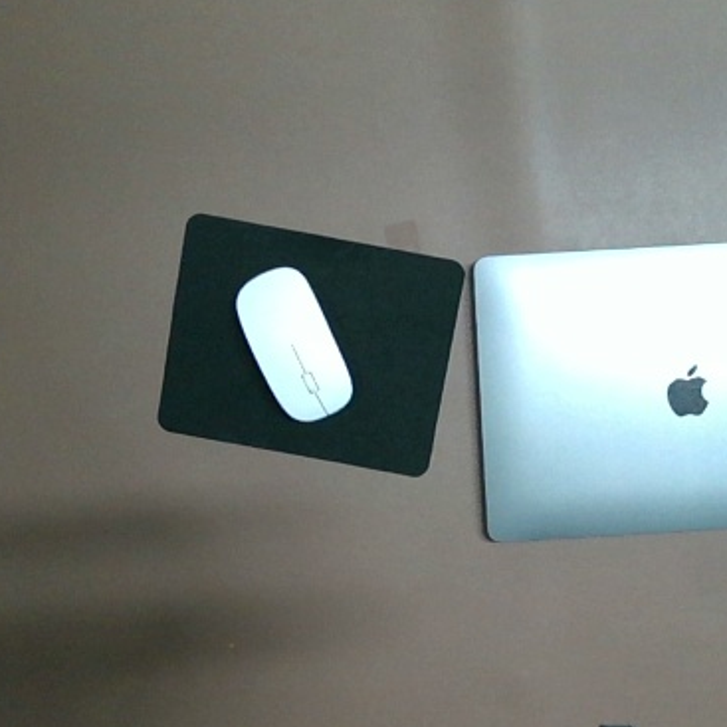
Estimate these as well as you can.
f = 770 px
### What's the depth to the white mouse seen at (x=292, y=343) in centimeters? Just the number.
54.7

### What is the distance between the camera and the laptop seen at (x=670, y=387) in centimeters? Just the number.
56.8

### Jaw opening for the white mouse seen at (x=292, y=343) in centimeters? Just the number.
5.6

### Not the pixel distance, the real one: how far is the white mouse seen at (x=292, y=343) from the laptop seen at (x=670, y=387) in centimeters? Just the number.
27.9

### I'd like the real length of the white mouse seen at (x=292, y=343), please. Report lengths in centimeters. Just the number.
11.1

